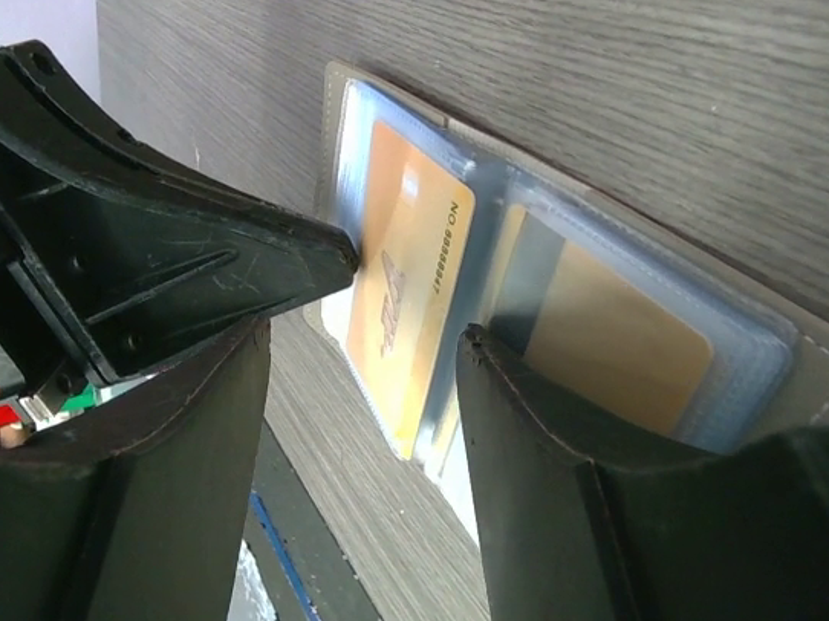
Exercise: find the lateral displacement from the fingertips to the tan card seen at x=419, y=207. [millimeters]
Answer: right: 15 mm
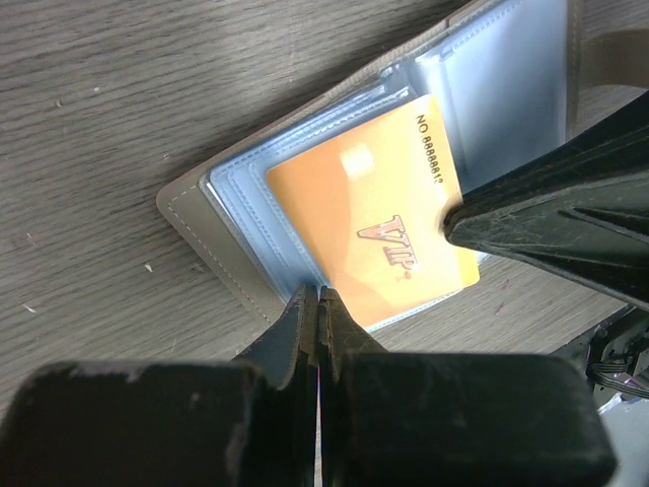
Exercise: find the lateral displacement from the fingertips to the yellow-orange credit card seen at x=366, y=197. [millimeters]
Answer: right: 17 mm
